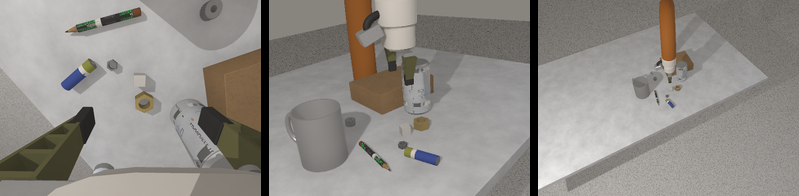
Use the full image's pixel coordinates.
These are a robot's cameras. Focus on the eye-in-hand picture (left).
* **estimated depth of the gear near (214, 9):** 6.4 inches
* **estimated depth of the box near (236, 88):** 6.4 inches
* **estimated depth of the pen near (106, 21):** 6.6 inches
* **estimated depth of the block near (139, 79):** 7.6 inches
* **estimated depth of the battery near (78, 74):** 7.5 inches
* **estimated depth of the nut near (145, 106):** 8.8 inches
